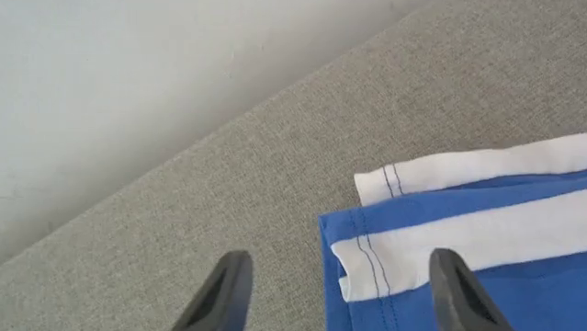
Of the point at (219, 226) and the point at (117, 97), which one is farther from the camera?
the point at (117, 97)
Distance from camera: which is greater, the point at (285, 253) or the point at (491, 201)?
the point at (285, 253)
